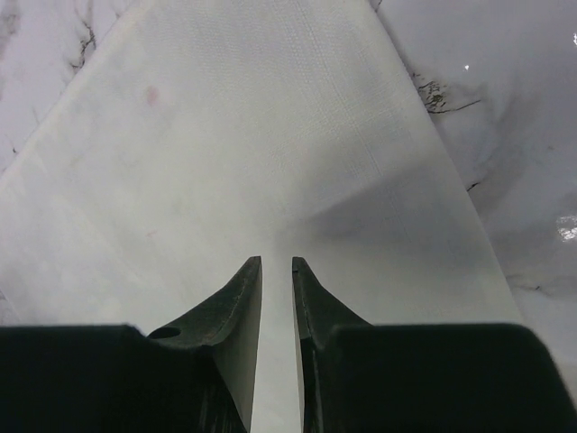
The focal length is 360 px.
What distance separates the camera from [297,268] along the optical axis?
12.7 cm

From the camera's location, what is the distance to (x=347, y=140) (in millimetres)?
139

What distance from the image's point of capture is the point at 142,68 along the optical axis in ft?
0.580

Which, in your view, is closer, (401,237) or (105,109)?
(401,237)

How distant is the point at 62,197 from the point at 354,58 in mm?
239

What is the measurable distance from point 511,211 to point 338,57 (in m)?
0.082

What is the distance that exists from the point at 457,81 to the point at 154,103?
142 mm

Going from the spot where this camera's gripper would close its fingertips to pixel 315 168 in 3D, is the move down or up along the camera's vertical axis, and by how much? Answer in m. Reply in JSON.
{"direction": "up", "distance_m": 0.041}

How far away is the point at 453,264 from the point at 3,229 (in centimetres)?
39.7

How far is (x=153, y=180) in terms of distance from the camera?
0.203m

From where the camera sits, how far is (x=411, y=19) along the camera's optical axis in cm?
11.4

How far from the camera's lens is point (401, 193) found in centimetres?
13.6

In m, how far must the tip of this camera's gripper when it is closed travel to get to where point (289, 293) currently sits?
0.041

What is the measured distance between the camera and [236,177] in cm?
17.2

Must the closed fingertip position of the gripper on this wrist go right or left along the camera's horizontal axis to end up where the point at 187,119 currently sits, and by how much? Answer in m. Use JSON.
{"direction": "left", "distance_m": 0.045}

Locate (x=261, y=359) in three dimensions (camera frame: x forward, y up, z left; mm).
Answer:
(217, -87, 18)

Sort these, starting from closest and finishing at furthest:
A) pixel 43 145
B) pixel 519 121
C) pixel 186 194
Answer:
pixel 519 121 < pixel 186 194 < pixel 43 145

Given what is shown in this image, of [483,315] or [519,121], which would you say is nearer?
[519,121]

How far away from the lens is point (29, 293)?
36.9 centimetres

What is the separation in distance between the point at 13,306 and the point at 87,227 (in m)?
0.250

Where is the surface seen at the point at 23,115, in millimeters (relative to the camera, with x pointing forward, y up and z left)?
(247, 72, 189)

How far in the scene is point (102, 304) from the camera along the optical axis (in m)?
0.293

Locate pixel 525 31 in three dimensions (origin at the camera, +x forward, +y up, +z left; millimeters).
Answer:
(101, 54, -68)

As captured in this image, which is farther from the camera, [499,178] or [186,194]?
[186,194]

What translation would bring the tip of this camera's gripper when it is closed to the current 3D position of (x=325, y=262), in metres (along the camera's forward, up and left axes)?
(0.017, -0.001, -0.022)

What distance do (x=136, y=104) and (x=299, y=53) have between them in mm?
100

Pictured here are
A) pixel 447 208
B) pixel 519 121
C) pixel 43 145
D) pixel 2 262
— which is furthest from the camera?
pixel 2 262
